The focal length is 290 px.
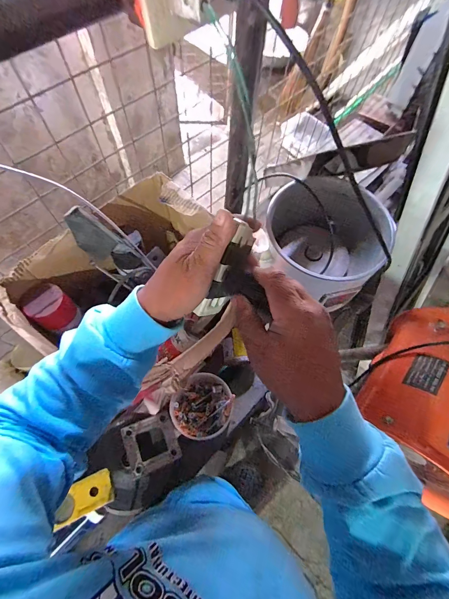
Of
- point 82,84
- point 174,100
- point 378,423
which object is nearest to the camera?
point 82,84

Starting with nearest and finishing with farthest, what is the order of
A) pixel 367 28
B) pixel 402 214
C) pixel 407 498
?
pixel 407 498
pixel 402 214
pixel 367 28

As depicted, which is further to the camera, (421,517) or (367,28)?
(367,28)

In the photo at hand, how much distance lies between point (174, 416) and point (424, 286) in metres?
1.086

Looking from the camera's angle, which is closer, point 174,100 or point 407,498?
point 407,498

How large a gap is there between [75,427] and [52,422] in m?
0.022

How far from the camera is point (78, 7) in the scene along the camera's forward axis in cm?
26.9

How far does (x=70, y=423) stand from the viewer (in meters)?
0.299

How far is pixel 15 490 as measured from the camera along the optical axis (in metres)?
0.229

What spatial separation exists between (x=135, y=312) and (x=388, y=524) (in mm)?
277

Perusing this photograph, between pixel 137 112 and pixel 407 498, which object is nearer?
pixel 407 498

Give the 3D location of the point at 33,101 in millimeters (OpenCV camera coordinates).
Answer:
(-215, -223, 328)

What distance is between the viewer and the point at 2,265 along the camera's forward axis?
16.85 inches

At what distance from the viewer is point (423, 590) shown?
0.705 ft

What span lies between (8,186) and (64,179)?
0.070m

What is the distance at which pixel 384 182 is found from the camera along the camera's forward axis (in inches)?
33.99

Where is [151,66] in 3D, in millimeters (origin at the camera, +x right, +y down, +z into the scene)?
(-100, -321, 400)

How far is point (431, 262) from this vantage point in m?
1.034

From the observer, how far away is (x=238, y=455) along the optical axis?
1184 mm

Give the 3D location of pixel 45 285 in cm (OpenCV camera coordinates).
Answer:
(-30.7, -2.4, 49.9)

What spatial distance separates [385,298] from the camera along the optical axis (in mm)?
844

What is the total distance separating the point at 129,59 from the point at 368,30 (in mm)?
1308

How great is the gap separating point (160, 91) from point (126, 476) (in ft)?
2.087
